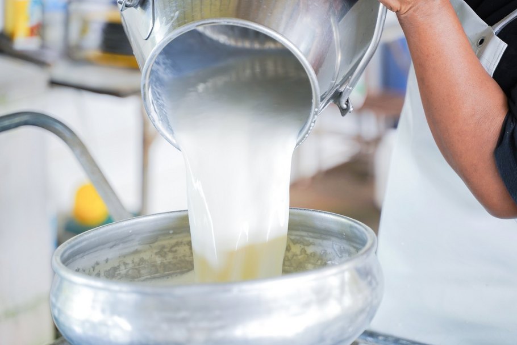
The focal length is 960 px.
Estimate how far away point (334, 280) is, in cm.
100.5
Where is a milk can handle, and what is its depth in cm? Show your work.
Position in the image: (361, 66)
Endpoints: (341, 114), (386, 8)
Apparent span = sqrt((386 - 341)^2 + (114 - 8)^2) = 115 px
Physical span: about 14.5 cm
Distance = focal length * physical span / apparent span = 960 * 14.5 / 115 = 121.0 cm
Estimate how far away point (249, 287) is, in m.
0.960
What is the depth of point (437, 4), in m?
1.201
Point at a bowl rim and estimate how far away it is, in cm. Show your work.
Position in the image: (206, 287)
Endpoints: (54, 271), (374, 253)
Apparent span = sqrt((374 - 54)^2 + (271 - 253)^2) = 321 px
Physical span: about 32.9 cm
Distance = focal length * physical span / apparent span = 960 * 32.9 / 321 = 98.4 cm
